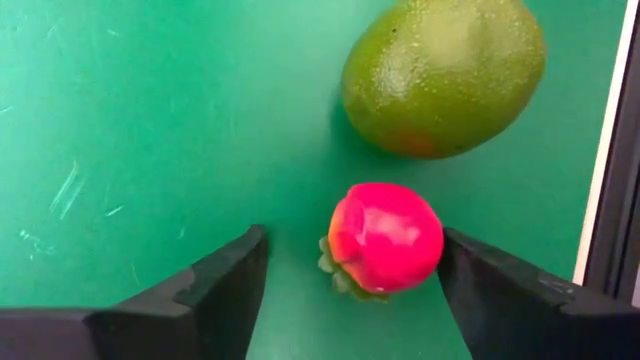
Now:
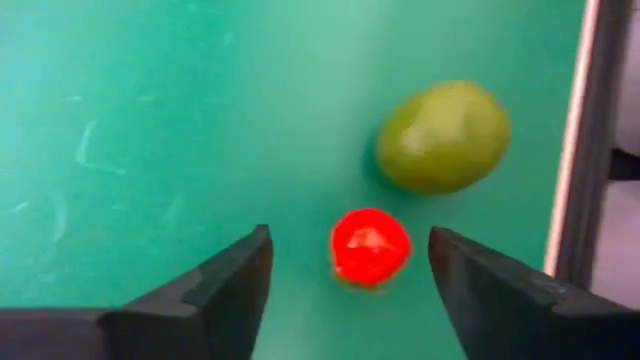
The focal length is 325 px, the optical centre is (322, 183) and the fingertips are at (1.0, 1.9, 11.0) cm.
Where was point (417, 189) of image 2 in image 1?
[405, 151]
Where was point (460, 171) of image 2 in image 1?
[468, 118]
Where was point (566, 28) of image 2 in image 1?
out of view
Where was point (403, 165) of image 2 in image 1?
[379, 114]
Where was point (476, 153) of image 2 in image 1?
[490, 89]
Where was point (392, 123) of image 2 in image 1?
[362, 51]
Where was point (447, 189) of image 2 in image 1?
[451, 147]
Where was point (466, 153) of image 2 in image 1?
[475, 88]
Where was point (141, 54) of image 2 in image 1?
out of view
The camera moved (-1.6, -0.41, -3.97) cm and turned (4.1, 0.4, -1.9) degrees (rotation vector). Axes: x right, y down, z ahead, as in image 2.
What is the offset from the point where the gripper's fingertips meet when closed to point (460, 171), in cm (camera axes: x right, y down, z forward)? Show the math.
In image 1: (468, 118)
Lens distortion: small
Corrected for the turn = (468, 118) rotated by (-4.1, -0.4, 1.9) degrees = (465, 147)
Parallax in y = 147 − 171 = -24 px
Pixels from centre = 147 − 183 = -36 px
Depth = (focal length × move down − pixels from centre × move ahead) / parallax = (325 × (-0.41) − (-36) × (-3.97)) / (-24) = (-133.25 − 142.92) / (-24) = -276.17 / (-24) = 11.5 cm
Right of the camera = (x − centre x) × depth / focal length = (460 − 322) × 11.5 / 325 = 4.9 cm
Down from the camera = (y − centre y) × depth / focal length = (171 − 183) × 11.5 / 325 = -0.4 cm
Offset = (right, down, depth) − fingertips = (4.9, -0.4, 11.5) − (1.0, 1.9, 11.0) = (3.9, -2.3, 0.5) cm
Between the fingers? no
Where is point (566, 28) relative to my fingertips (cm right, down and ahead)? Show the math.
In image 1: out of view, so can't triangulate
Depth by eye ≈ 17.1 cm
Right of the camera ≈ 13.0 cm
Down from the camera ≈ -8.3 cm
Offset = (right, down, depth) − fingertips = (13.0, -8.3, 17.1) − (1.0, 1.9, 11.0) = (12.0, -10.2, 6.1) cm
Between the fingers? no
